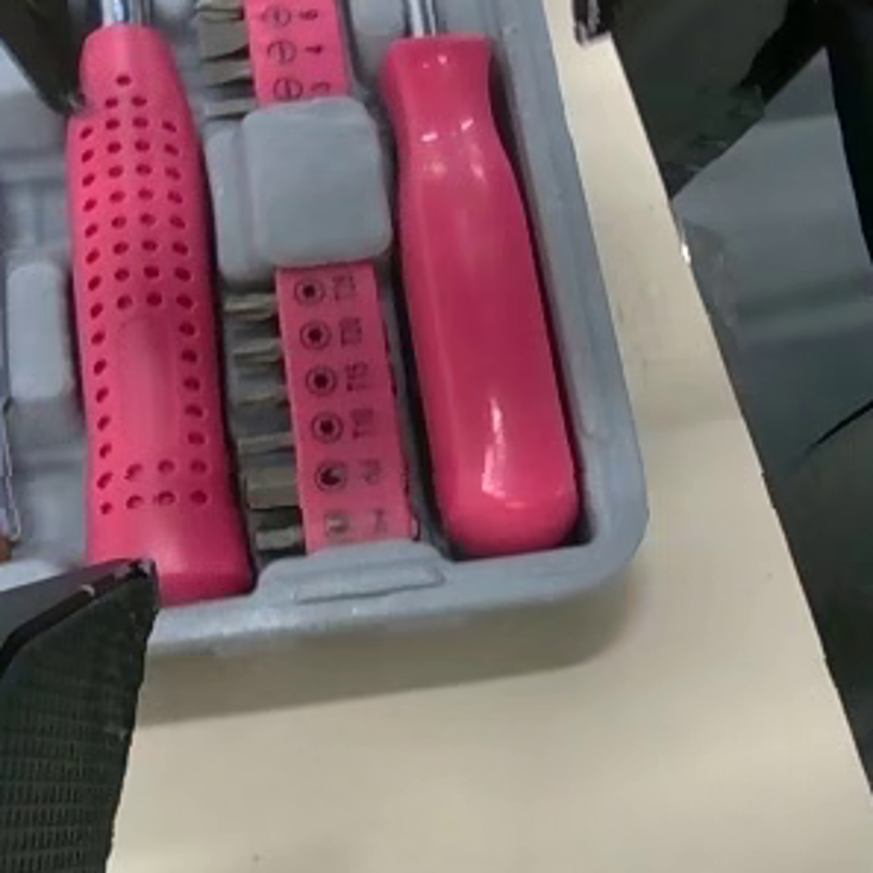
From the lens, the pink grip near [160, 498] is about 6.4 inches away.
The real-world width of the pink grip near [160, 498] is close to 0.8 inches.
